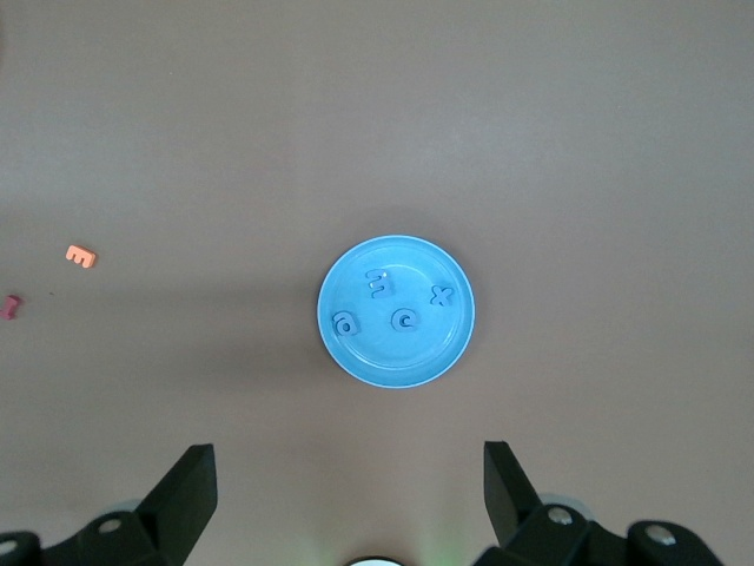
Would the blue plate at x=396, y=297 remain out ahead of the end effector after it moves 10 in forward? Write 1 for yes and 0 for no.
1
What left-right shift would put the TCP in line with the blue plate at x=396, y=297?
Roughly 3.6 cm to the right for the blue plate at x=396, y=297.
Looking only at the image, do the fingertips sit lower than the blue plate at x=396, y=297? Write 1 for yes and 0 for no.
1.
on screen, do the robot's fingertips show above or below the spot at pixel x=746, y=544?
In the picture, the robot's fingertips are above the spot at pixel x=746, y=544.
